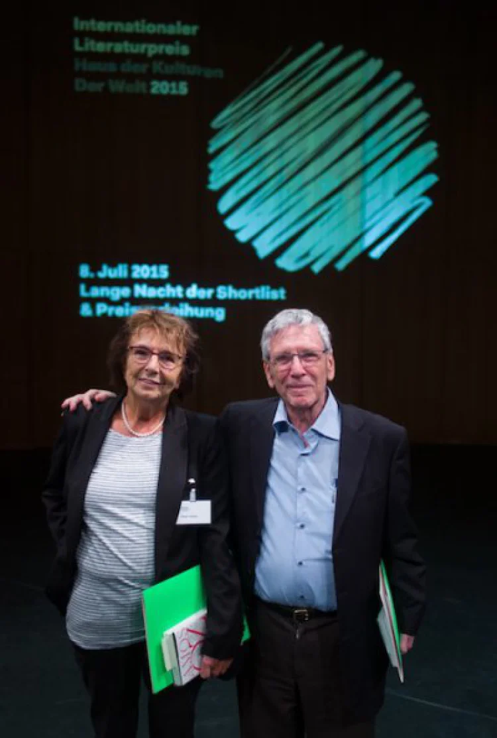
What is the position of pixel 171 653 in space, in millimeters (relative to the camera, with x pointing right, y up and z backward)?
(-171, -637, -1686)

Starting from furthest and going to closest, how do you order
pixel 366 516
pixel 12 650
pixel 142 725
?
pixel 12 650 > pixel 142 725 > pixel 366 516

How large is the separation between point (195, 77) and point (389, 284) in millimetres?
3053

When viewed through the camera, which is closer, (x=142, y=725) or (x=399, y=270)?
(x=142, y=725)

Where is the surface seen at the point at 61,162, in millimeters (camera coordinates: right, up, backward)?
(-1966, 2171, -7902)

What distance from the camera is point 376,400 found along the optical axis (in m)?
8.44

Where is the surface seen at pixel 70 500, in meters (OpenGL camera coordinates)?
(-0.41, -0.31, -1.75)

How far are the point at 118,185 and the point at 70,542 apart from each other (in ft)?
22.1

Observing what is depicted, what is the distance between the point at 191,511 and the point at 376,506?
0.43 meters

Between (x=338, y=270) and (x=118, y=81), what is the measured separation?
10.0ft

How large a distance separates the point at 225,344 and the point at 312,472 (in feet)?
21.4

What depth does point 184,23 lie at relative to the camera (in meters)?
7.89

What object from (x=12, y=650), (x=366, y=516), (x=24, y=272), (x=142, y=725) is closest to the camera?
(x=366, y=516)

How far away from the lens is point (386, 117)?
815 cm

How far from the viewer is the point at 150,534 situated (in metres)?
1.74

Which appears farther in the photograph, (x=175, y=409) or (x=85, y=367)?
(x=85, y=367)

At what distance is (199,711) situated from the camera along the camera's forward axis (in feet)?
9.14

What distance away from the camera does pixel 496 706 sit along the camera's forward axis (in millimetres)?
2814

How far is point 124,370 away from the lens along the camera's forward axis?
73.4 inches

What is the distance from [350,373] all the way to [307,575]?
22.2 feet

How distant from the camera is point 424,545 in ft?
15.9

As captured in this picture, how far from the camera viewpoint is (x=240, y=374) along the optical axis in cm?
836

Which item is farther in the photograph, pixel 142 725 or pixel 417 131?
pixel 417 131
